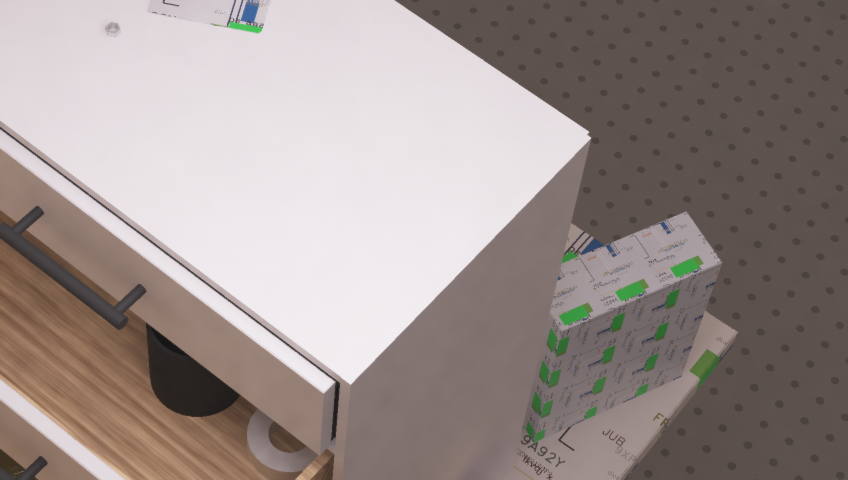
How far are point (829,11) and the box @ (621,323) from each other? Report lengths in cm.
137 cm.
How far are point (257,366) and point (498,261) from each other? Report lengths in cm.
19 cm.
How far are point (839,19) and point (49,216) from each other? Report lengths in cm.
182 cm.
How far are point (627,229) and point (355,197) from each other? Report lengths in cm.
141 cm.
